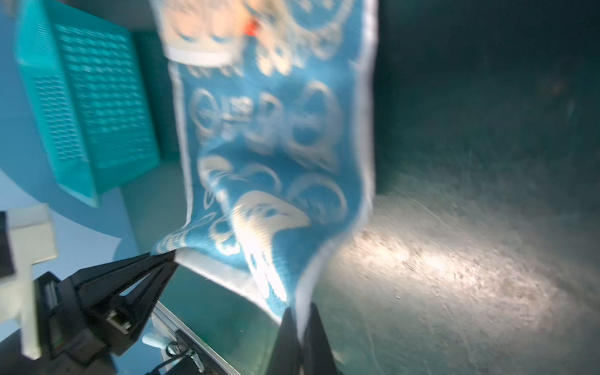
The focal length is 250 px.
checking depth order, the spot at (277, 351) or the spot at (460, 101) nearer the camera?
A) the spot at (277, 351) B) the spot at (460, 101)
A
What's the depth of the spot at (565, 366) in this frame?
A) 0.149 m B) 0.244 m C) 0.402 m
A
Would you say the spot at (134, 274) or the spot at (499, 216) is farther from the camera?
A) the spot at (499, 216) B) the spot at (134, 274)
B
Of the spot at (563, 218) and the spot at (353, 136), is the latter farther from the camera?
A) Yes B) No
A
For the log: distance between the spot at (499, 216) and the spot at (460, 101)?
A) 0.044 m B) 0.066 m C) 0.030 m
B
